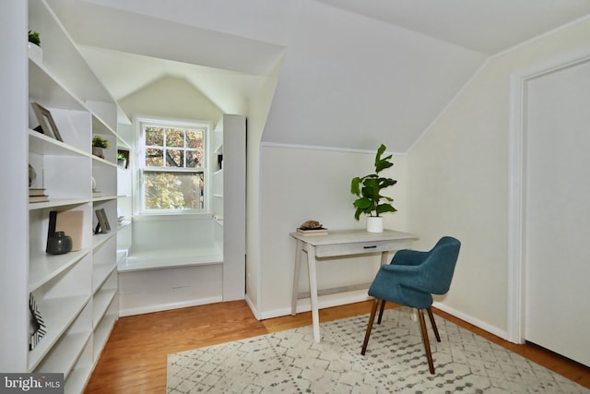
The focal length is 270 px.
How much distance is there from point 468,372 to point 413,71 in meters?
2.36

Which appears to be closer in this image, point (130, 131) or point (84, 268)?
point (84, 268)

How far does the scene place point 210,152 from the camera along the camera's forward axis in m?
3.92

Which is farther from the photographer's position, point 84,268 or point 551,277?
point 551,277

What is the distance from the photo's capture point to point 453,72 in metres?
2.46

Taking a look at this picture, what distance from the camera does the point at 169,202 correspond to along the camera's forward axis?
376 centimetres

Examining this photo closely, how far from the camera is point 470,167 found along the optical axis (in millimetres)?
2559

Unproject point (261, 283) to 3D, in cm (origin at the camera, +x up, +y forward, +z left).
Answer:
(-85, 265, 33)

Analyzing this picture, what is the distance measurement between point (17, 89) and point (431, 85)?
2.85 m

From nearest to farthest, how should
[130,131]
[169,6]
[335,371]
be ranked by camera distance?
[169,6], [335,371], [130,131]

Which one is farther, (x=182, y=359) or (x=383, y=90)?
(x=383, y=90)

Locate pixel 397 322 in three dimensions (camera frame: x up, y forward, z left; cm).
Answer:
(-119, 256, -98)

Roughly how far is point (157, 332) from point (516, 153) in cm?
340

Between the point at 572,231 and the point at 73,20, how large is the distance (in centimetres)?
363

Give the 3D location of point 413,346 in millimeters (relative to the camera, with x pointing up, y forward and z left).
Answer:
(-1195, 2160, -948)

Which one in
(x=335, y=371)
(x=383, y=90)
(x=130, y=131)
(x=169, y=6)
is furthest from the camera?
(x=130, y=131)

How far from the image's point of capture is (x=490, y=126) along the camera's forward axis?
2.39 meters

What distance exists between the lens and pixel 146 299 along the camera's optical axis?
109 inches

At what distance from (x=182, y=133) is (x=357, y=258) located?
2914mm

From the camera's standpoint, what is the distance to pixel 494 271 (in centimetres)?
238

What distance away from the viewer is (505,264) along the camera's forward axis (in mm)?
2289

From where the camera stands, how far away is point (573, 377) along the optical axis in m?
1.80

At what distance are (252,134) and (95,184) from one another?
4.89 ft
